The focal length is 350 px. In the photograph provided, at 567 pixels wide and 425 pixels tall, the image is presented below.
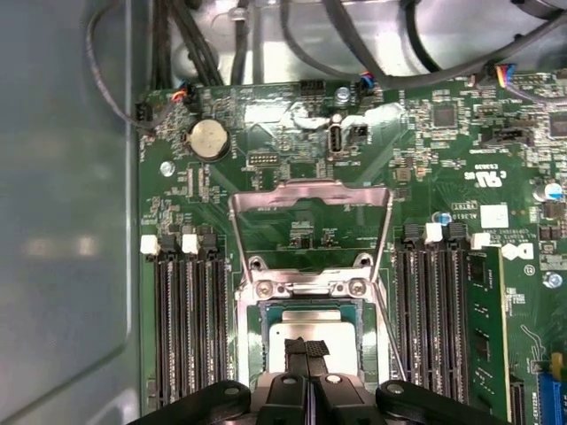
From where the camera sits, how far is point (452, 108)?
0.588ft

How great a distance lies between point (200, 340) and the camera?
0.180m

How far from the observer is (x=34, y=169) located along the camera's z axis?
119 millimetres

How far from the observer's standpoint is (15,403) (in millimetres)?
108

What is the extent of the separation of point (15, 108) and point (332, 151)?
126 mm

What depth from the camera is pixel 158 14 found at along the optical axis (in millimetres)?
204

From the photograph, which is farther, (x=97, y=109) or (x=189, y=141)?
(x=189, y=141)

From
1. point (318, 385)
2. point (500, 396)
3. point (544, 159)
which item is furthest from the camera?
point (544, 159)

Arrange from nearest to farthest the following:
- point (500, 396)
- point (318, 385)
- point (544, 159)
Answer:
point (318, 385) → point (500, 396) → point (544, 159)

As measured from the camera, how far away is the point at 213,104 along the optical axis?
188 mm

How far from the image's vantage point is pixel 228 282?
0.595ft

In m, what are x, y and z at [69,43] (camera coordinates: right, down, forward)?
(-0.085, -0.069, 0.138)

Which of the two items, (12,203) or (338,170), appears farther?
(338,170)

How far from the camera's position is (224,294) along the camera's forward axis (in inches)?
7.07

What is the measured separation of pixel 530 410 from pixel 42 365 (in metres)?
0.215

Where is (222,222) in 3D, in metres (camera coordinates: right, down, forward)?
(-0.032, 0.003, 0.184)

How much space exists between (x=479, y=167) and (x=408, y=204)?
0.134 ft

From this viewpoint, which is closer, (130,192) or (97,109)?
(97,109)

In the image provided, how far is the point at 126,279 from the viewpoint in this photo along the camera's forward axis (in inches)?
6.96

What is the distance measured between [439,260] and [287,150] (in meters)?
0.094

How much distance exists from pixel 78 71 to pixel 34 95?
0.099 ft

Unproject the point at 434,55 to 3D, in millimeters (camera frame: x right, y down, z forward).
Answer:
(84, -91, 194)

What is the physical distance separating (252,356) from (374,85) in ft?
0.482
